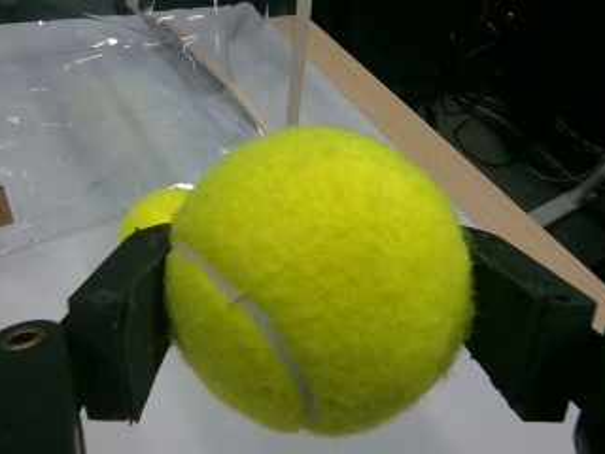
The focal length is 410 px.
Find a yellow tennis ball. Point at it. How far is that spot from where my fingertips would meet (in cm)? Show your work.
Where the fingertips would meet: pixel (307, 250), depth ≈ 11.2 cm
Yellow tennis ball: pixel (318, 275), depth ≈ 6.8 cm
Ahead = object depth − fingertip depth = 6.8 − 11.2 = -4.4 cm
Right of the fingertips ≈ -0.2 cm
Down from the fingertips ≈ 0.2 cm
Distance = √(ahead² + right² + down²) = √((-4.4)² + (-0.2)² + 0.2²) = 4.4 cm
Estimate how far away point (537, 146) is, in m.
1.595
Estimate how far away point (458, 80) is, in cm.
167.9
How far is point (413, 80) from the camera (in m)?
1.560
